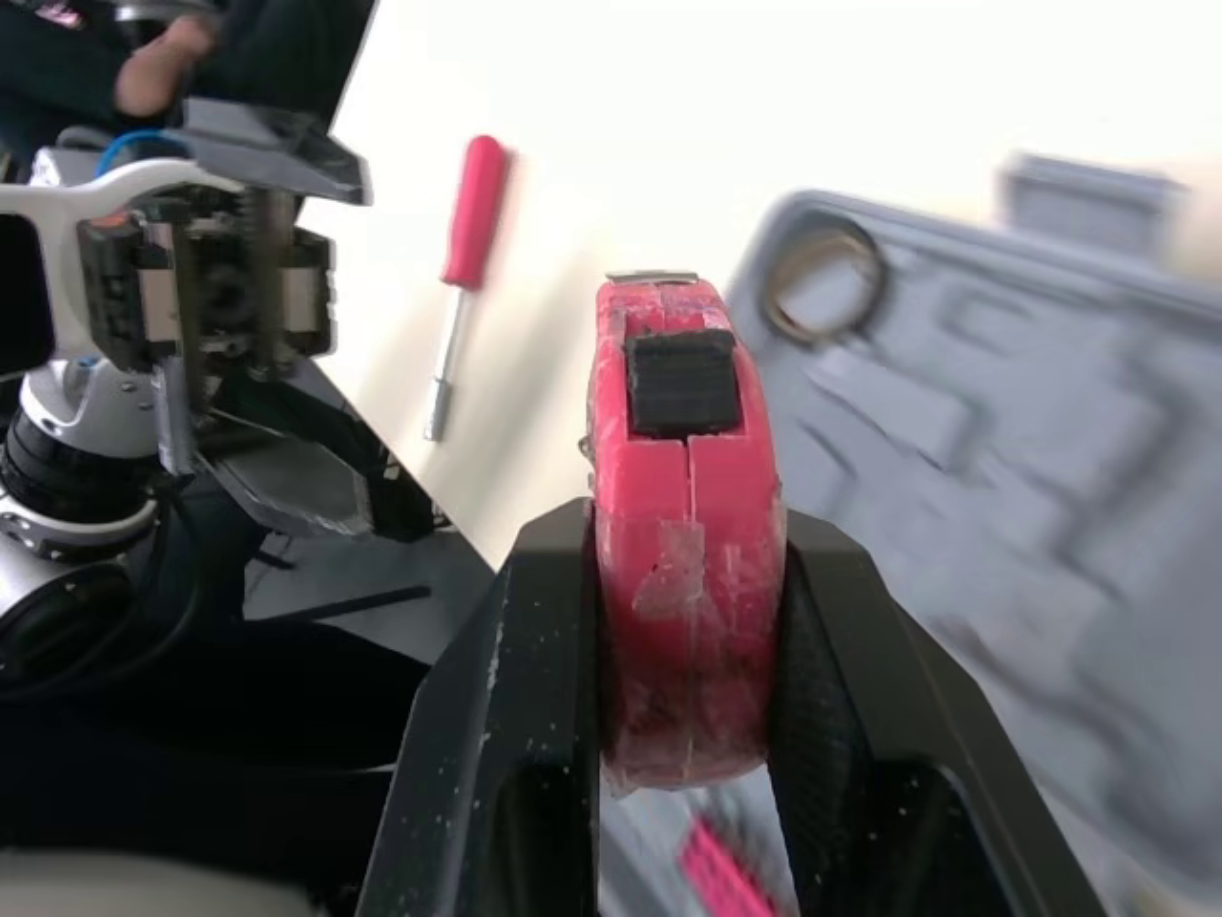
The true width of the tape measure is 1.9 cm.
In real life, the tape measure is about 6.5 cm long.
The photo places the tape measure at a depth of 7.0 cm.
